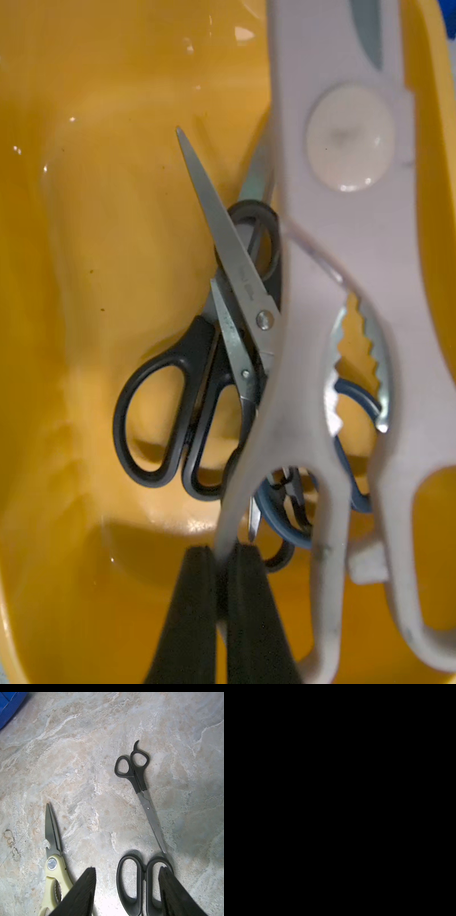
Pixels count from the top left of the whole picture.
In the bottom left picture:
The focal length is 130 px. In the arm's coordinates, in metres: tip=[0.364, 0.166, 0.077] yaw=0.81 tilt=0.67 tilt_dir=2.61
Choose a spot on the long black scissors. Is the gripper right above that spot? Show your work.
Long black scissors: at (146, 886)
Going straight down, the gripper lands at: (134, 855)
Error right in the picture: about 0.015 m
Error up in the picture: about -0.033 m
Picture right, in the arm's axes = (cos(yaw), sin(yaw)) = (cos(0.81), sin(0.81)) = (0.689, 0.724)
Picture up, in the arm's axes = (-sin(yaw), cos(yaw)) = (-0.724, 0.689)
Move = error right * picture right + error up * picture up = 0.015 * (0.689, 0.724) + (-0.033) * (-0.724, 0.689) = (0.034, -0.012) m
Target = tip + move = (0.364, 0.166) + (0.034, -0.012) = (0.398, 0.154) m
Distance to move = sqrt(0.034^2 + (-0.012)^2) = 0.036 m
Lined up (within 0.02 m)? 0.036 >= 0.02, so no
